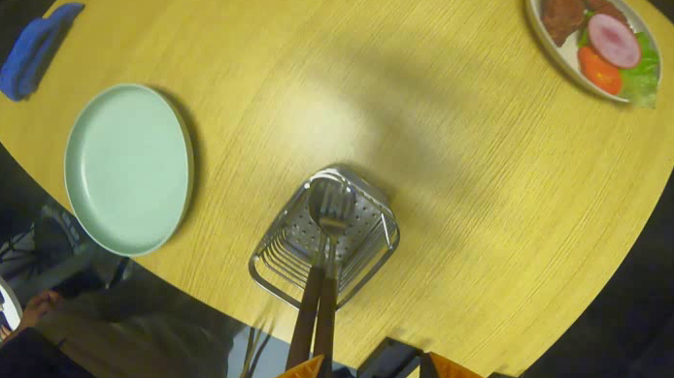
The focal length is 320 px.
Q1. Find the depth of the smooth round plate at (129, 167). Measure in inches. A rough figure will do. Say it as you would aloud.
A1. Thirteen inches

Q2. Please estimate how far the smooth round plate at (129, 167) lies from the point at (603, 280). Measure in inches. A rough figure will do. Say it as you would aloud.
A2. Twenty-four inches

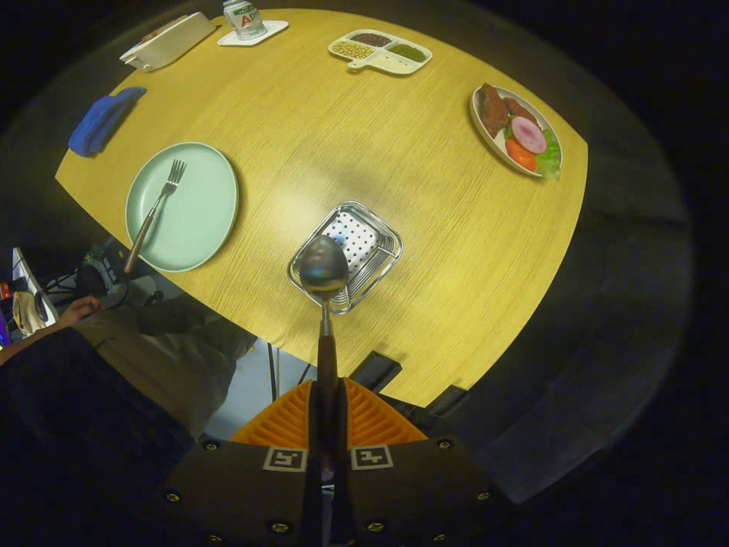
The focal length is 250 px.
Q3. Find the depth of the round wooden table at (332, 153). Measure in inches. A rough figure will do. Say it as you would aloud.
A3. Twelve inches

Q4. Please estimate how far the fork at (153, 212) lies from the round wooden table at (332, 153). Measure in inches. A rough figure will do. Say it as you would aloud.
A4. Eleven inches

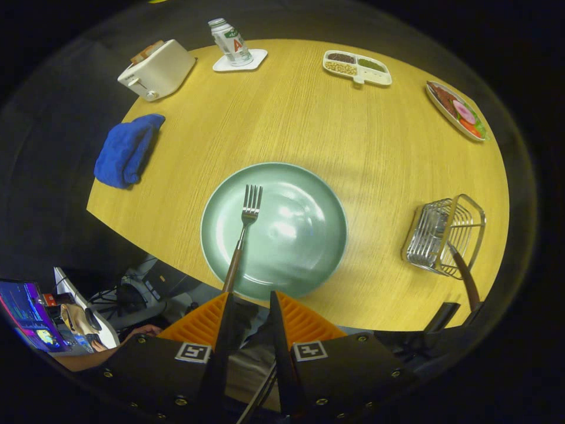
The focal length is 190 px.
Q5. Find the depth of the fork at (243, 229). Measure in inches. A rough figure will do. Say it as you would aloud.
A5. Eleven inches

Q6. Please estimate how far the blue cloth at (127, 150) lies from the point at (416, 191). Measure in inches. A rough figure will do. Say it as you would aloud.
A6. Twenty-one inches

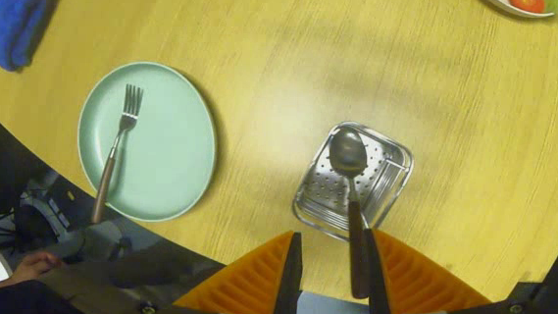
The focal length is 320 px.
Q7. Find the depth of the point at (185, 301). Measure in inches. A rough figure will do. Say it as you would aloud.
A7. Four inches

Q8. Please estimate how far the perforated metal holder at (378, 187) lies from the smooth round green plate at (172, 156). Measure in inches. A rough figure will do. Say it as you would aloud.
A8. Ten inches

